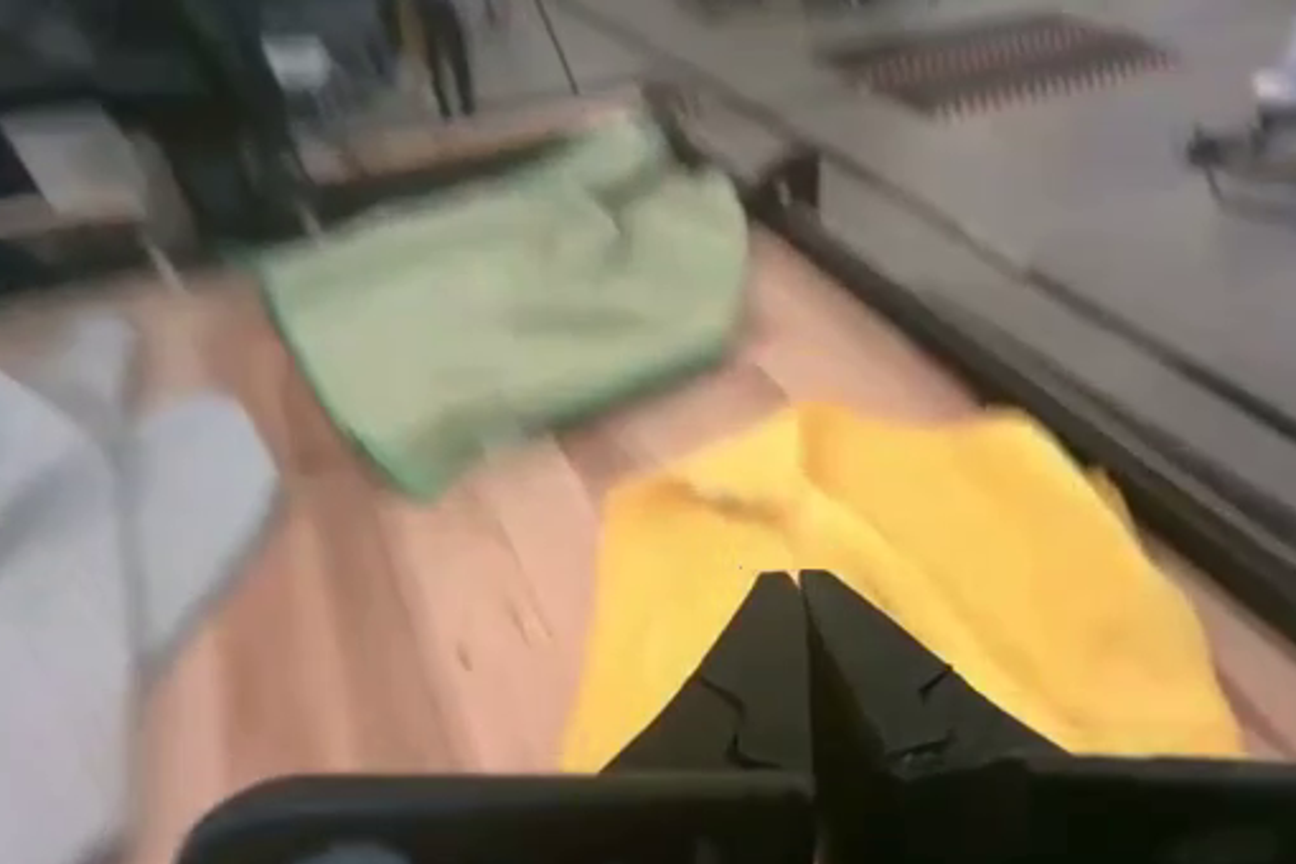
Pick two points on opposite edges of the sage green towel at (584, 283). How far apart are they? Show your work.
Real size: about 31.6 cm
Edge pixels: (317, 390), (746, 219)
Size in pixels = sqrt((746 - 317)^2 + (390 - 219)^2) = 462 px
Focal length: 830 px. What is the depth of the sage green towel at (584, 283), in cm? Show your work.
Depth = focal length * real size / size in pixels = 830 * 31.6 / 462 = 56.8 cm
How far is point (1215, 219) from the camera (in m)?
2.466
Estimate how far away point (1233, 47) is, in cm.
364.2
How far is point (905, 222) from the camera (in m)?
2.515
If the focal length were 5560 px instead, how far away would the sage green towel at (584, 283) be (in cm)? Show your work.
Depth = focal length * real size / size in pixels = 5560 * 31.6 / 462 = 380.3 cm
